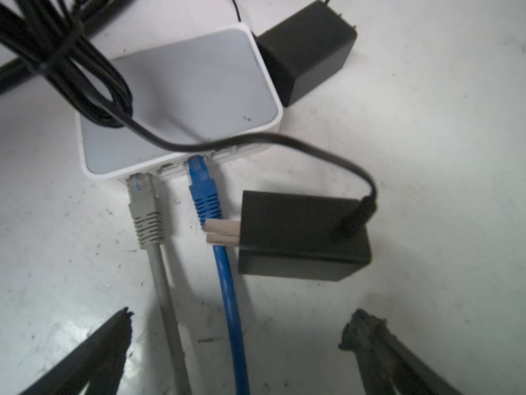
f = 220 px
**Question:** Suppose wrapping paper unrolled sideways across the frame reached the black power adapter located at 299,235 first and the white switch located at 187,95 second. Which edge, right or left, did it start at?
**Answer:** right

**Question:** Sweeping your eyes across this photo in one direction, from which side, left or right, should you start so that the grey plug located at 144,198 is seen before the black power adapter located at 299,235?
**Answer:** left

